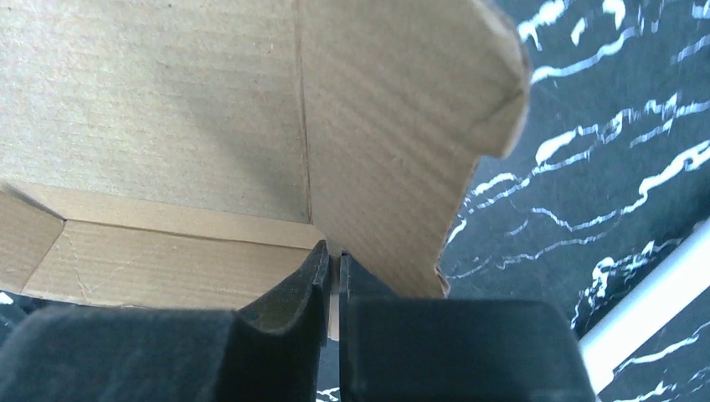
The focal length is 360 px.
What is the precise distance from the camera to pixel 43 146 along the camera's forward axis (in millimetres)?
168

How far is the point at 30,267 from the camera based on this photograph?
184 mm

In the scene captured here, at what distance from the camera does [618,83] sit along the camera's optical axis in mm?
208

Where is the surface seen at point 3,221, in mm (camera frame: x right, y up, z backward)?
(-182, -9, -186)

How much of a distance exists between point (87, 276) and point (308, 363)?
0.172 m

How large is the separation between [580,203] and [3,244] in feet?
1.083

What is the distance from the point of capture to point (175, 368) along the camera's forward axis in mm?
30

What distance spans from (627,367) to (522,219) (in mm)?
164

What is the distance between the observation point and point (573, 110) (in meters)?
0.214

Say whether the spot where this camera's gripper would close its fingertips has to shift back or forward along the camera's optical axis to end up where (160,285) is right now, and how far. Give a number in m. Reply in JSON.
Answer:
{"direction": "forward", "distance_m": 0.034}

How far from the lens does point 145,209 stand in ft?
0.607

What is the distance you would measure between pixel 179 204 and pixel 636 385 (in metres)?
0.367

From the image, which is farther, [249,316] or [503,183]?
[503,183]

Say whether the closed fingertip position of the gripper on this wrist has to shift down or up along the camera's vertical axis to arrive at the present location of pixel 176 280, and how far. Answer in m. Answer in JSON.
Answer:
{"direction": "down", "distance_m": 0.021}

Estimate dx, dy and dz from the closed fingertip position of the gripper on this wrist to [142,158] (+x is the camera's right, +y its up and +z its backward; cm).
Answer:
(-8.9, 3.8, -1.4)

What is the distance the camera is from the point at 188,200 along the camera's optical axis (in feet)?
0.578

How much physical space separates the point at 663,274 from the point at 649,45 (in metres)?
0.143

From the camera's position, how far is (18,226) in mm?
188

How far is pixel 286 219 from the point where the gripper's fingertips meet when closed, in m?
0.041

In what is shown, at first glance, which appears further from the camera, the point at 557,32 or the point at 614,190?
the point at 614,190

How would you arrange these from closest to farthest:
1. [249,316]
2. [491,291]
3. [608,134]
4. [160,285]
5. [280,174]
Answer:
[249,316], [280,174], [160,285], [608,134], [491,291]

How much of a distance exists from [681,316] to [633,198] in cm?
11.0

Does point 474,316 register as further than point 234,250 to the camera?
No

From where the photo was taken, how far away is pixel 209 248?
196mm

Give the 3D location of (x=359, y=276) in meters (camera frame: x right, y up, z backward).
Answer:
(0.001, -0.020, -0.099)

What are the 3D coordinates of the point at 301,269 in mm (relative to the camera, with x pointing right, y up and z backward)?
(-16, -19, -107)

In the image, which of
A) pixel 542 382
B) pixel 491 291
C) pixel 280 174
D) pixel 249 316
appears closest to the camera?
pixel 542 382
